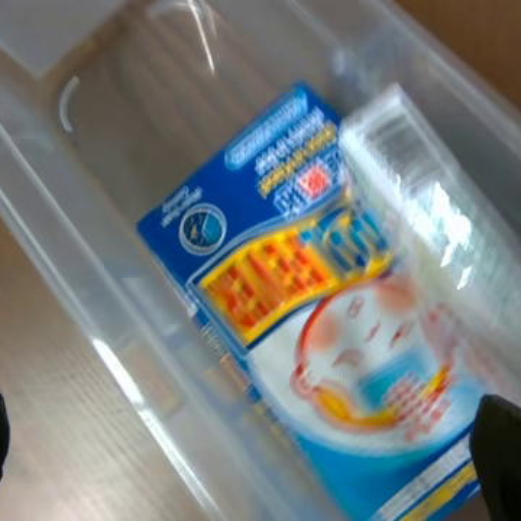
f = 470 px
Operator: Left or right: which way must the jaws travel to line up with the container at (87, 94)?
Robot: left
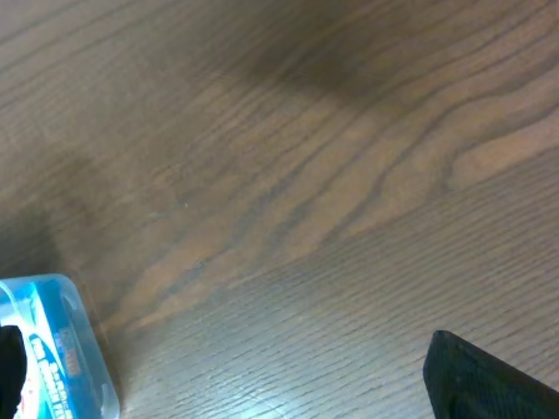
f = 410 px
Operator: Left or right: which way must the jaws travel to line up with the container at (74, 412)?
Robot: left
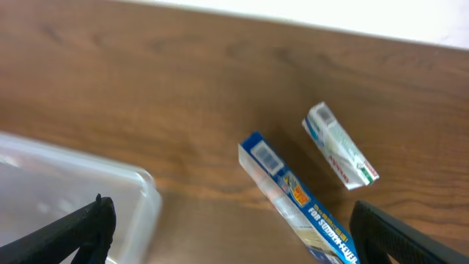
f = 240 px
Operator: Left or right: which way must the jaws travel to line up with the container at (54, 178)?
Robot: left
